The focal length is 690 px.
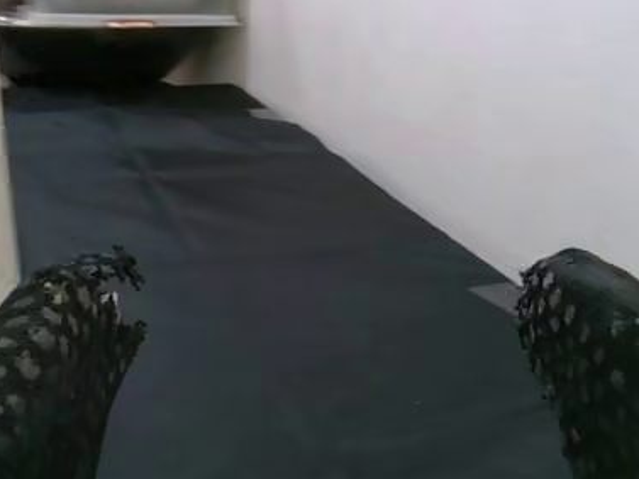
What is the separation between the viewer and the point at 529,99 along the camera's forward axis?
530 mm

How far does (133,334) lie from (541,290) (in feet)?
0.20

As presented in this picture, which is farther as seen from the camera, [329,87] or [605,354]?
[329,87]

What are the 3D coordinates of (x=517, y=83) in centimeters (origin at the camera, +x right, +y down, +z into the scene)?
(15.0, -11.9, 53.8)

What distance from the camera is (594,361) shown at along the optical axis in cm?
8.4

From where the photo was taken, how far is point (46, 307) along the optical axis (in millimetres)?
77

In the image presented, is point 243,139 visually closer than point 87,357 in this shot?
No

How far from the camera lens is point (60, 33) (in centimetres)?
86.5

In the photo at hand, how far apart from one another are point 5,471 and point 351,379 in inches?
12.46

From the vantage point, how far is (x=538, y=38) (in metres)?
0.52

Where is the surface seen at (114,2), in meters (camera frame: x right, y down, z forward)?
(-0.273, -0.315, 0.887)

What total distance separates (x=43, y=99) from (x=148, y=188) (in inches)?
13.57

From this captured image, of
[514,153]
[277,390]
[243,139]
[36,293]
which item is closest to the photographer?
[36,293]

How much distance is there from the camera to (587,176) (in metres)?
0.49

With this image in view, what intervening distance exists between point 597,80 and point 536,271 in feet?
1.40

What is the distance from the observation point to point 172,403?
0.33 m

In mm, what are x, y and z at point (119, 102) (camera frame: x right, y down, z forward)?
(-256, -175, 858)

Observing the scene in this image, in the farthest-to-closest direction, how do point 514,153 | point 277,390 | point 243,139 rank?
point 243,139 → point 514,153 → point 277,390

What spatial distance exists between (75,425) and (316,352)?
12.52 inches

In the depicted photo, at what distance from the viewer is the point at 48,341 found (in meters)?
0.07

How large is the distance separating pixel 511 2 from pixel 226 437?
0.40 m

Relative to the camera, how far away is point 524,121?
0.54 meters
